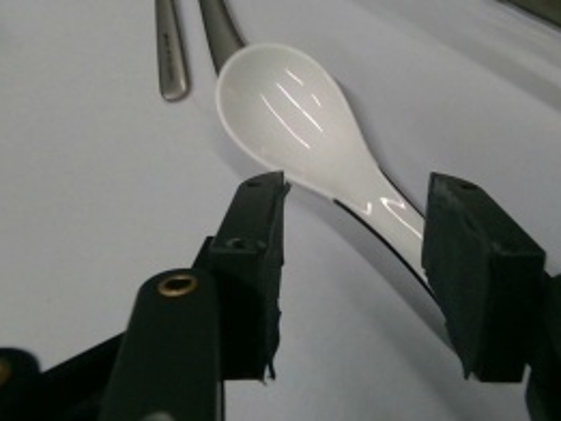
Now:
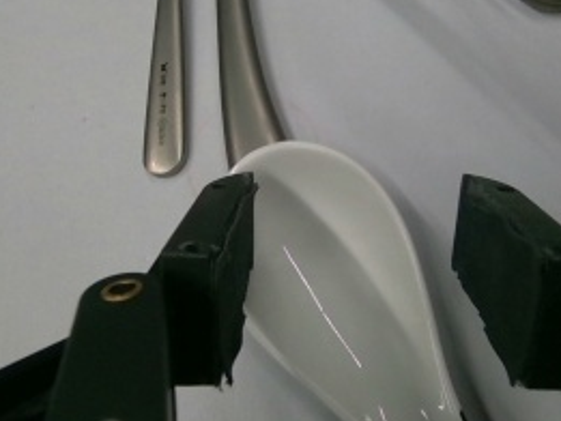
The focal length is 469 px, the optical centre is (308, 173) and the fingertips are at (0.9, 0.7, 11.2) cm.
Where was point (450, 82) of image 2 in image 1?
[359, 15]
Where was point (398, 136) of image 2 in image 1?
[331, 50]
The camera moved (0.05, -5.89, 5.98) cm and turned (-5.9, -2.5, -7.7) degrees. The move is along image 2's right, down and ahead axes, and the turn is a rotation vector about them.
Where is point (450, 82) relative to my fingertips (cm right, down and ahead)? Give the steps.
In image 1: (359, 15)
Lens distortion: small
With the camera's turn undone = (359, 15) rotated by (5.9, 2.5, 7.7) degrees = (407, -32)
Parallax in y = -32 - 82 = -114 px
Pixels from centre = -32 - 173 = -205 px
Depth = (focal length * move down - pixels from centre * move ahead) / parallax = (469 * (-5.89) - (-205) * 5.98) / (-114) = (-2762.41 - (-1225.9)) / (-114) = -1536.51 / (-114) = 13.5 cm
Right of the camera = (x - centre x) * depth / focal length = (450 - 308) * 13.5 / 469 = 4.1 cm
Down from the camera = (y - centre y) * depth / focal length = (82 - 173) * 13.5 / 469 = -2.6 cm
Offset = (right, down, depth) - fingertips = (4.1, -2.6, 13.5) - (0.9, 0.7, 11.2) = (3.2, -3.3, 2.3) cm
Between the fingers? no
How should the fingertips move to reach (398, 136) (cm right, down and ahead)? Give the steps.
In image 1: (331, 50)
Lens distortion: small
With the camera's turn undone = (331, 50) rotated by (5.9, 2.5, 7.7) degrees = (373, 2)
Parallax in y = 2 - 136 = -134 px
Pixels from centre = 2 - 173 = -171 px
Depth = (focal length * move down - pixels from centre * move ahead) / parallax = (469 * (-5.89) - (-171) * 5.98) / (-134) = (-2762.41 - (-1022.58)) / (-134) = -1739.83 / (-134) = 13.0 cm
Right of the camera = (x - centre x) * depth / focal length = (398 - 308) * 13.0 / 469 = 2.5 cm
Down from the camera = (y - centre y) * depth / focal length = (136 - 173) * 13.0 / 469 = -1.0 cm
Offset = (right, down, depth) - fingertips = (2.5, -1.0, 13.0) - (0.9, 0.7, 11.2) = (1.6, -1.7, 1.8) cm
Between the fingers? no
